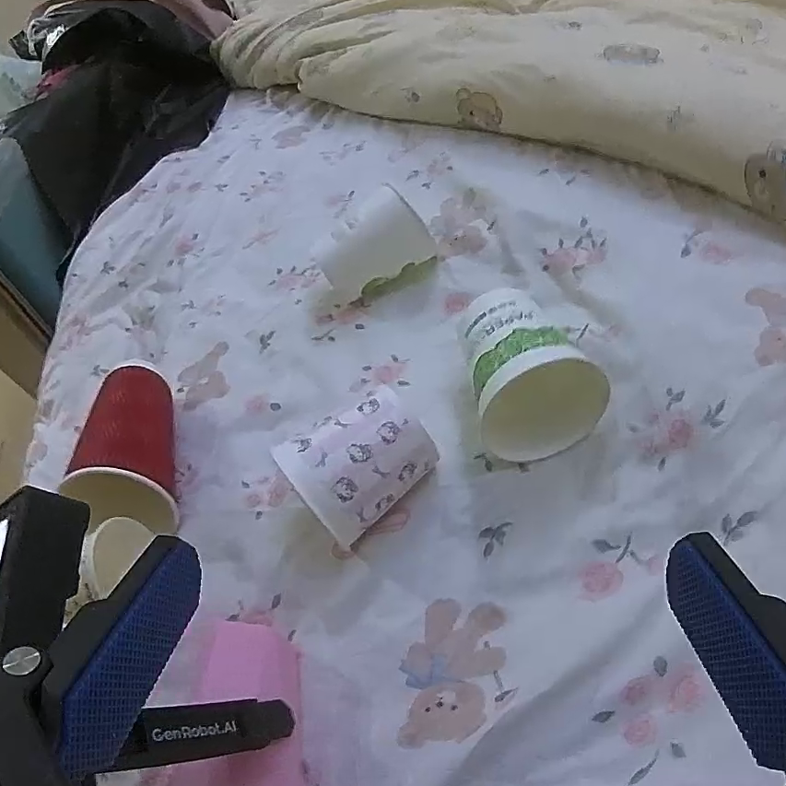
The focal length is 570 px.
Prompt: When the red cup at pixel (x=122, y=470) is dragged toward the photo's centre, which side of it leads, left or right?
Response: right

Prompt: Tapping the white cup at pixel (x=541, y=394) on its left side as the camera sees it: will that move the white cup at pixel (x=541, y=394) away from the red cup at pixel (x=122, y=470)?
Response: yes

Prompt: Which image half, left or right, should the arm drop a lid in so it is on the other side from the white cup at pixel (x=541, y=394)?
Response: left

